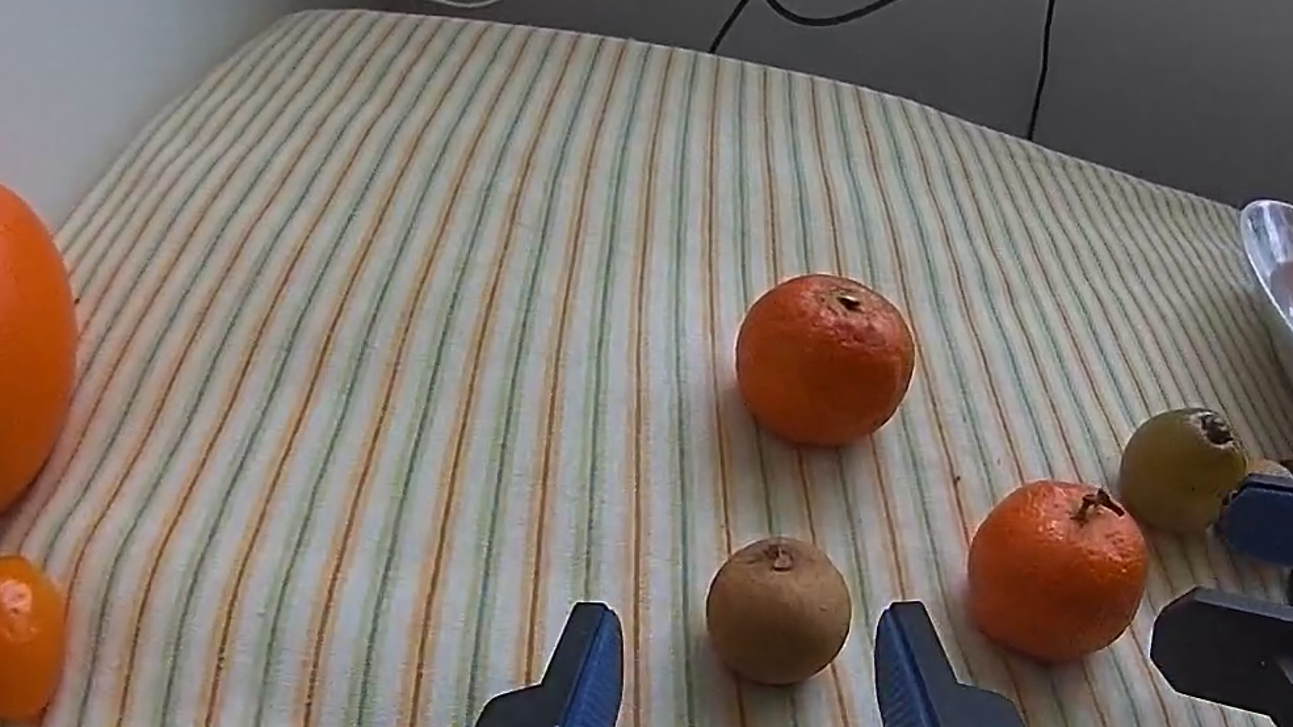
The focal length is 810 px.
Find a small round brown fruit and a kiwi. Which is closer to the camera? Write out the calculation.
Small round brown fruit: pixel (1184, 459), depth ≈ 17.6 cm
Kiwi: pixel (776, 601), depth ≈ 12.9 cm
Compare the depths: 12.9 < 17.6
Closer: kiwi
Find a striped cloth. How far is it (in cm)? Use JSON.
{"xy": [419, 288], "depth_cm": 18.3}
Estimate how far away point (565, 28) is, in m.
0.411
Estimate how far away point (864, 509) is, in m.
0.173
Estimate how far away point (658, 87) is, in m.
0.273
